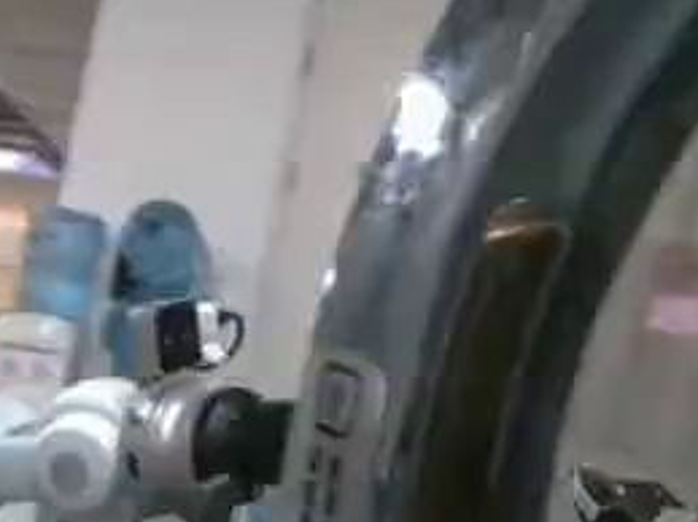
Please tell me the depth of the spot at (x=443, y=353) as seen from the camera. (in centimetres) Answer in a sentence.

Along the camera's viewing axis, the spot at (x=443, y=353) is 19.4 cm out.

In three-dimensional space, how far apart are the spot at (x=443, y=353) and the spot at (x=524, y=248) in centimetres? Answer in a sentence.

The estimated distance from the spot at (x=524, y=248) to the spot at (x=443, y=353) is 2.9 cm.

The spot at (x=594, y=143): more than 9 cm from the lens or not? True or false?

true

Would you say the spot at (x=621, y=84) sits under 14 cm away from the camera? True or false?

false

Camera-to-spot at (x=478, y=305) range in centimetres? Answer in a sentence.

In camera coordinates, the spot at (x=478, y=305) has a depth of 19.3 cm.

